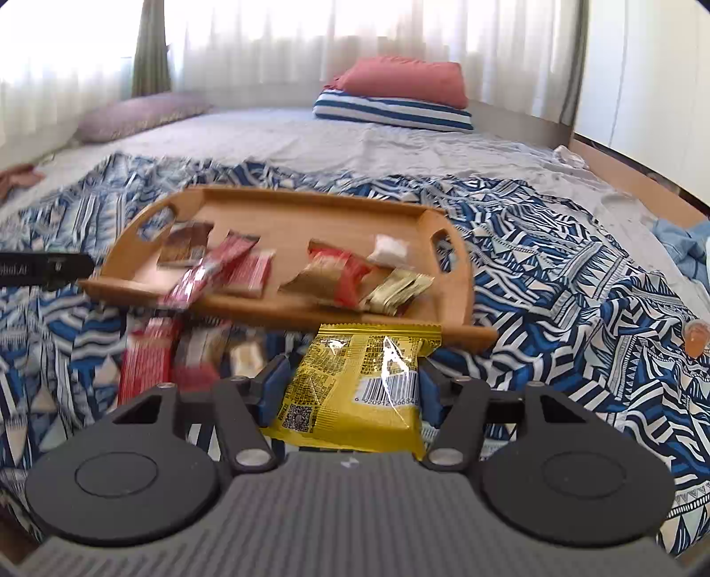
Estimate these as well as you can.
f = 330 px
- Tell me the distance from the camera to the spot at pixel (228, 30). Use inches. Return JSON.
- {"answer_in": 50.7}
- what is distance of the spot at pixel (381, 290) to the camera
Use inches. Return JSON.
- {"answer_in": 11.1}
- Please report the distance between the lens and the spot at pixel (418, 87). Use inches. Return JSON.
- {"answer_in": 45.5}
- Tell me the distance from the camera to the spot at pixel (561, 412). Use inches. Return JSON.
- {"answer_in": 2.7}
- the spot at pixel (95, 399) vs the spot at pixel (469, 297), which is further away
Return JSON.
- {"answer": "spot at pixel (469, 297)"}
- How far is the spot at pixel (509, 327) from me, looking through this camera? Use inches. Return JSON.
- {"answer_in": 10.8}
- Measure how far the spot at pixel (381, 290) and the spot at pixel (95, 399) are from each other. Use inches. Return JSON.
- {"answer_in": 9.7}
